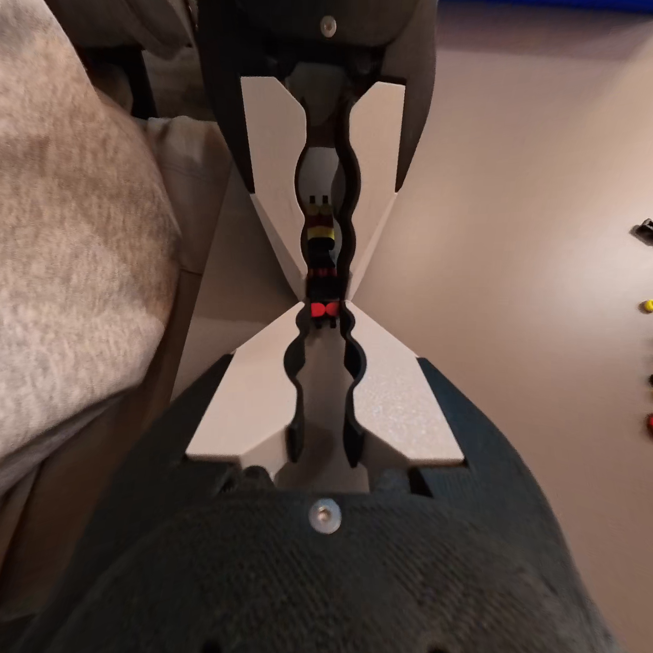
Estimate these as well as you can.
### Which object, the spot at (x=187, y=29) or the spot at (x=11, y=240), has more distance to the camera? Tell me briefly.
Looks like the spot at (x=187, y=29).

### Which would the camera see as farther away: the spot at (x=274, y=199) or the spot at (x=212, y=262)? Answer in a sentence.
It would be the spot at (x=212, y=262).

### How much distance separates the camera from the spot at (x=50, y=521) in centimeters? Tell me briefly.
Around 14.4 centimeters.

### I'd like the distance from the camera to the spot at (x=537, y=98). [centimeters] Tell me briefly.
23.0 centimeters, roughly.

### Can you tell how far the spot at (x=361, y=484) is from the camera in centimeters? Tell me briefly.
13.6 centimeters.

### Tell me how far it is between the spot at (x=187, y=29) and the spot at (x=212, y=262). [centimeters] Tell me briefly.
Approximately 17.1 centimeters.

